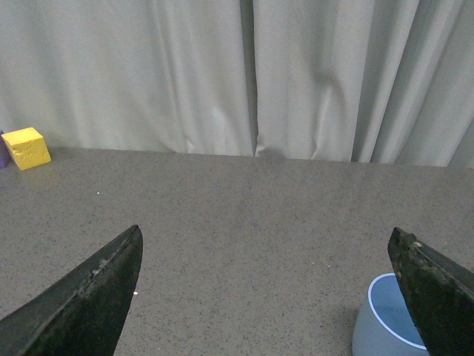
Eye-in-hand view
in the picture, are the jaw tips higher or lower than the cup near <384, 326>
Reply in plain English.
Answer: In the picture, the jaw tips appear higher than the cup near <384, 326>.
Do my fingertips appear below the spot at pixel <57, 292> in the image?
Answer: No.
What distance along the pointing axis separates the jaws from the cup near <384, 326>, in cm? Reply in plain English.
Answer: The gripper's remaining advance to be level with the cup near <384, 326> is 7.8 cm.
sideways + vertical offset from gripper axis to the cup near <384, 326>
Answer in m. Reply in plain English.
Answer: The sideways and vertical offset from the gripper's axis to the cup near <384, 326> is 0.118 m to the right and 0.168 m down.
